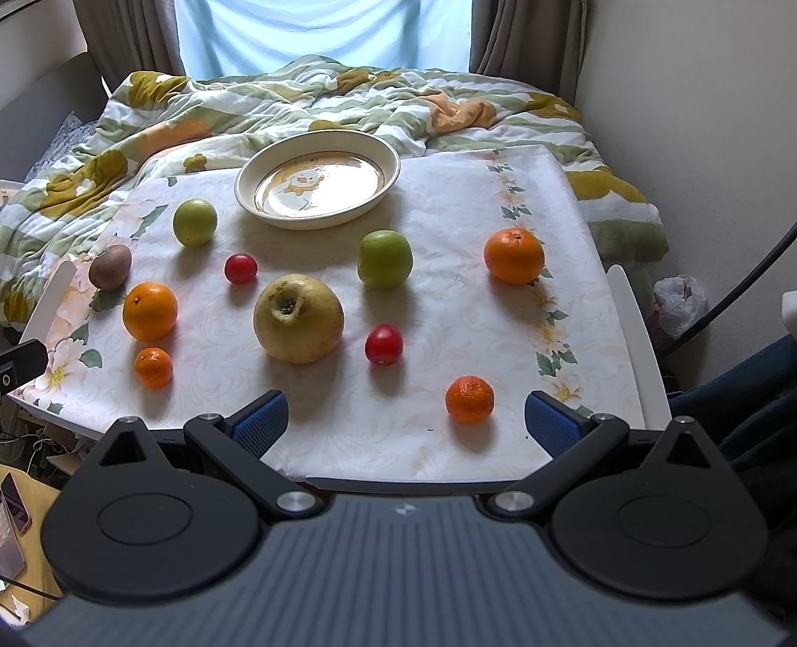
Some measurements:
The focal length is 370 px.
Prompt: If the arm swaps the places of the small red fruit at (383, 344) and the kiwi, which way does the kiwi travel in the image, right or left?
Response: right

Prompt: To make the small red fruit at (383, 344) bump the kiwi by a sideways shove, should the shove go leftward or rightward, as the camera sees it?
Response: leftward

